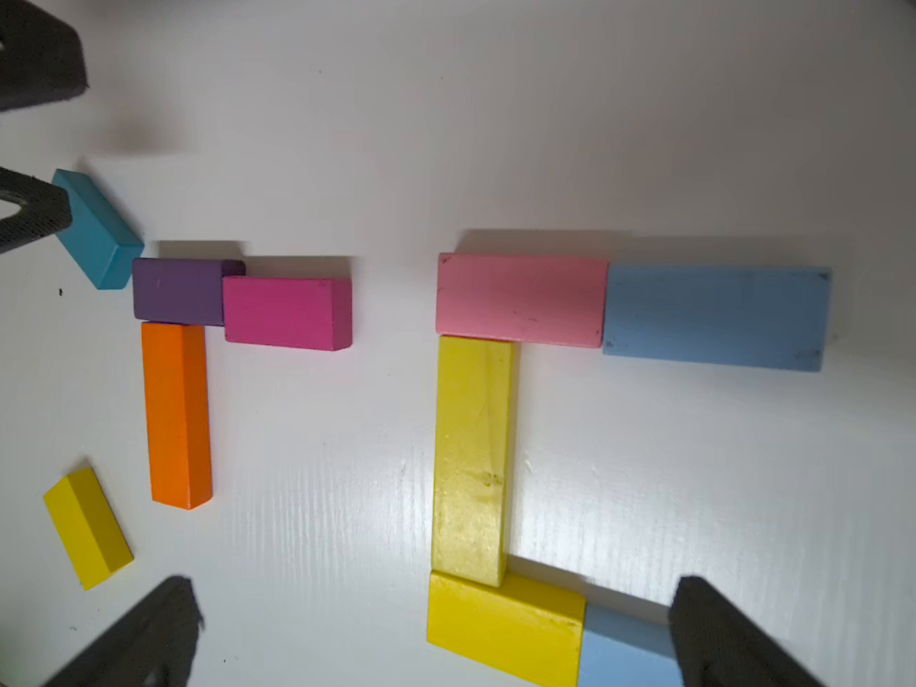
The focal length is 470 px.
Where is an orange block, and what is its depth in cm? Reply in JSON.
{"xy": [171, 344], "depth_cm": 23.0}
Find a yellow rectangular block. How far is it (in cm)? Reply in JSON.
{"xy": [517, 625], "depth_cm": 17.8}
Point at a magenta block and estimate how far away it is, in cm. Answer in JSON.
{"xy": [278, 312], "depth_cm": 20.0}
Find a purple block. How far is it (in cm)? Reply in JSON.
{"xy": [180, 294], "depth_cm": 22.3}
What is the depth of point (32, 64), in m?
0.110
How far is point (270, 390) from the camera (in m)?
0.224
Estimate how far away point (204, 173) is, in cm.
22.7
